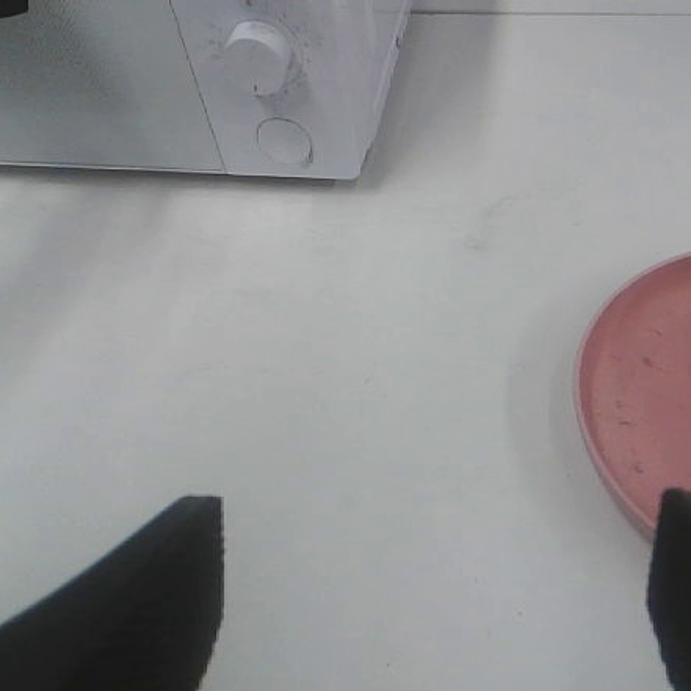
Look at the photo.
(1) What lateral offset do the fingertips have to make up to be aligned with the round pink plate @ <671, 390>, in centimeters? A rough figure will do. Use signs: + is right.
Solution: 13
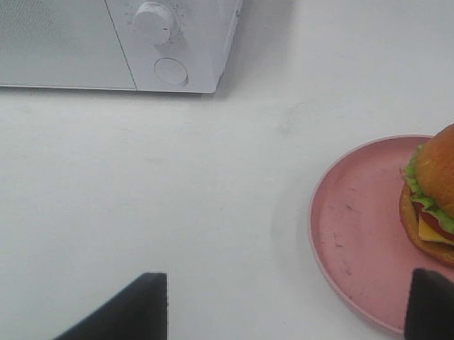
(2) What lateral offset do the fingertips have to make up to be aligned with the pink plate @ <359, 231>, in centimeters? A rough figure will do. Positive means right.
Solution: 7
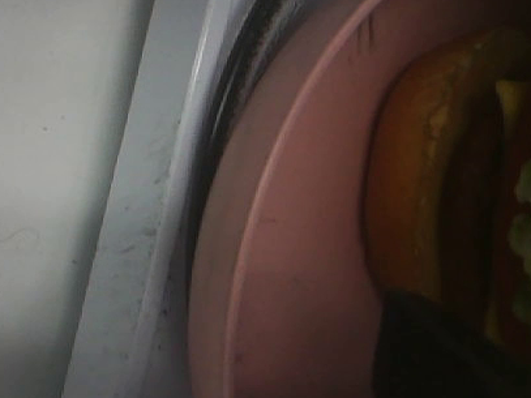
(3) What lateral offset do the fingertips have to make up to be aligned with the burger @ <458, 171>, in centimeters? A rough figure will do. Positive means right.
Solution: 9
